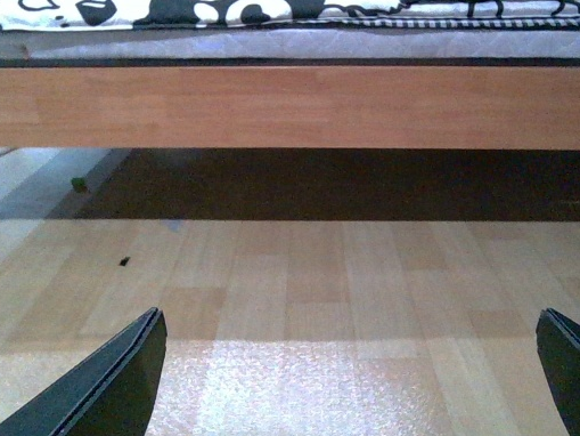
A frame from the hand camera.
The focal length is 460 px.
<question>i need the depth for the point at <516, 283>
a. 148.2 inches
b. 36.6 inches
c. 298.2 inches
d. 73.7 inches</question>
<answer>b</answer>
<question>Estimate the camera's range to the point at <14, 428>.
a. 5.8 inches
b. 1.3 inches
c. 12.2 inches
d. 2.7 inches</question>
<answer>d</answer>
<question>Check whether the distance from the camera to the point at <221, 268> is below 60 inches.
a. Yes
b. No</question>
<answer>a</answer>
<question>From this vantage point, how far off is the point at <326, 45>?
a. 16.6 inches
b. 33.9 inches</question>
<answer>b</answer>
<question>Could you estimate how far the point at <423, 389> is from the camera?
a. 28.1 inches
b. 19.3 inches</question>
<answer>a</answer>
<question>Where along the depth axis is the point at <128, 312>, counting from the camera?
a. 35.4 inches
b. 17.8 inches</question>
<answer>a</answer>
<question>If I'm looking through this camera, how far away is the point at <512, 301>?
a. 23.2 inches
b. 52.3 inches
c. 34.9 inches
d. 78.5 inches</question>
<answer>c</answer>
